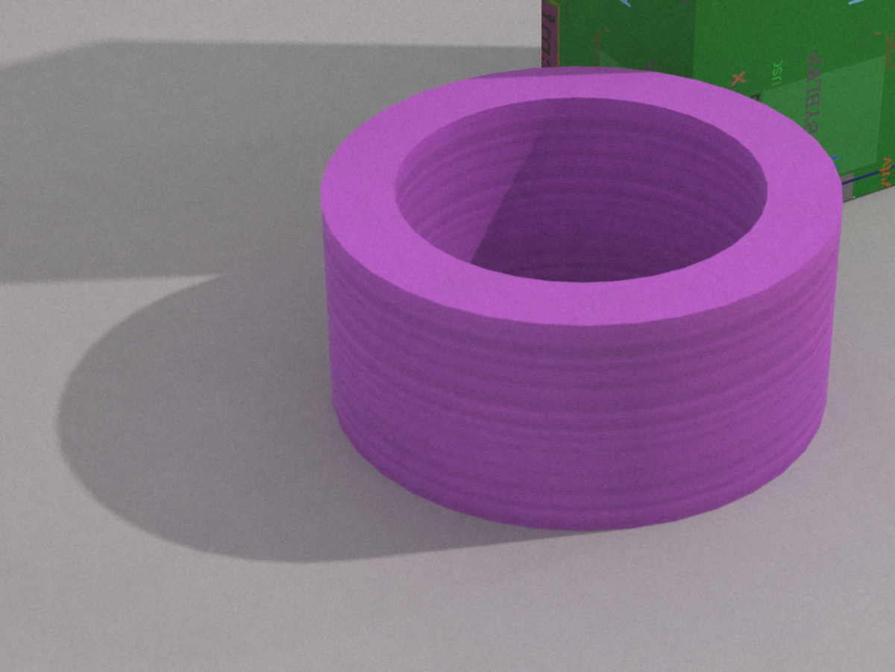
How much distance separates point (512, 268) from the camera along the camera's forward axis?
0.53 m

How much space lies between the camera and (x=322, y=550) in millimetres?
458

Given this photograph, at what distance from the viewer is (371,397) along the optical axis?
47.0 cm

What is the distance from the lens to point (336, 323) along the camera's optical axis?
0.48 metres

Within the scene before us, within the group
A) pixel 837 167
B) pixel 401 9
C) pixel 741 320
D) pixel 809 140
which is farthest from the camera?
pixel 401 9

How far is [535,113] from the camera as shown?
0.51m

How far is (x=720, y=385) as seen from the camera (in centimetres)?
45.0

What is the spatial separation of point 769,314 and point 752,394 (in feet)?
0.06

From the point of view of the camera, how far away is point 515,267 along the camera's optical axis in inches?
20.96

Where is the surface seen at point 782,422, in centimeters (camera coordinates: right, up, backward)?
(6.7, -1.7, -46.8)

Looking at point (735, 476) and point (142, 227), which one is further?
point (142, 227)

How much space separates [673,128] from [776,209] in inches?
1.82

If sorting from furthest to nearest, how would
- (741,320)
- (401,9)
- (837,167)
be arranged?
(401,9), (837,167), (741,320)

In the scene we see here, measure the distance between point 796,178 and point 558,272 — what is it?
7.4 cm

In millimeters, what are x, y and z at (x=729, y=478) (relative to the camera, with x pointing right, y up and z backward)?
(56, -28, -464)

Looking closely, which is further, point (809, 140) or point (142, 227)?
point (142, 227)

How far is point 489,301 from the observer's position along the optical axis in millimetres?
443

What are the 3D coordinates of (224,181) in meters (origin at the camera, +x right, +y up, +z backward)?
(-0.055, 0.038, -0.581)

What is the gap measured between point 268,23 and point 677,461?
0.812 ft

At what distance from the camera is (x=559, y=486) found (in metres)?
0.46

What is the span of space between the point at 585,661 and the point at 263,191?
18.9 centimetres

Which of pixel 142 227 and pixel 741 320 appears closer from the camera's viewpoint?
pixel 741 320

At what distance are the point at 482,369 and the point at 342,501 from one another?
0.05 metres
